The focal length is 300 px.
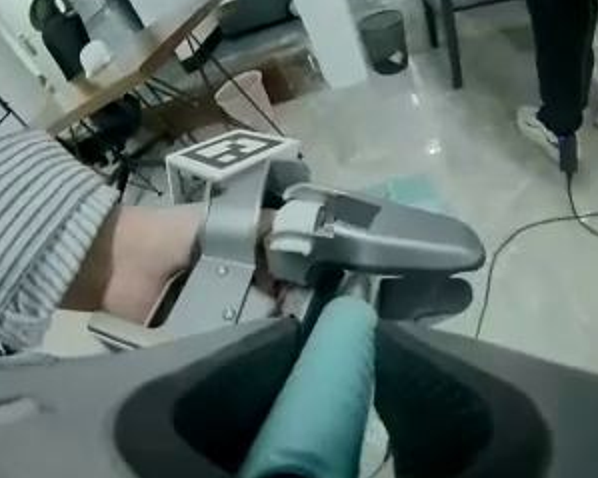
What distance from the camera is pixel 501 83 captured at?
0.985m

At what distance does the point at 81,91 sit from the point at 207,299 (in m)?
0.822

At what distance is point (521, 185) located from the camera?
0.779m

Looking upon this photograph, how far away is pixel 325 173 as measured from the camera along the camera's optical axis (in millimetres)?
1166

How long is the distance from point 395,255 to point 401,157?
100.1 cm

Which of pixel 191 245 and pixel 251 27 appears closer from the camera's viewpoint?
pixel 191 245

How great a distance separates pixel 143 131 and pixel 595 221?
2.369 metres

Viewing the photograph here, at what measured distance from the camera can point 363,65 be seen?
131.0cm

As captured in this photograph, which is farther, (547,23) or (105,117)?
(105,117)

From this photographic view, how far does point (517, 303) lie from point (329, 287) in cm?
72.5

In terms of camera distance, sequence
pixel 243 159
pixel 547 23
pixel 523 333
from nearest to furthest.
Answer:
pixel 243 159, pixel 547 23, pixel 523 333

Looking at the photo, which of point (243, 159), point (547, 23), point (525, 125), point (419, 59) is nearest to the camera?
point (243, 159)

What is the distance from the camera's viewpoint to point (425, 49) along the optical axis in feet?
4.289

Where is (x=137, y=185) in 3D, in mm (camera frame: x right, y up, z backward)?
(-996, 296, -1742)

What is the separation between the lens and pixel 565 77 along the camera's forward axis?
0.492 m

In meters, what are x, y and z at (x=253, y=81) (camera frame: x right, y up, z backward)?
(-0.256, 0.804, -1.416)

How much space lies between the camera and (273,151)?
0.583 ft

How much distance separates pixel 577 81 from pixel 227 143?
32.76 inches

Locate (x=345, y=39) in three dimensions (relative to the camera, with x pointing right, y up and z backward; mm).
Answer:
(202, 937, -1204)

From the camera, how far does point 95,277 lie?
15.0 cm

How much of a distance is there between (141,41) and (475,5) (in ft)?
3.866

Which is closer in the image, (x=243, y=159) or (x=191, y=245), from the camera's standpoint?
(x=191, y=245)

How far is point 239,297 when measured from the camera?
14.2 centimetres
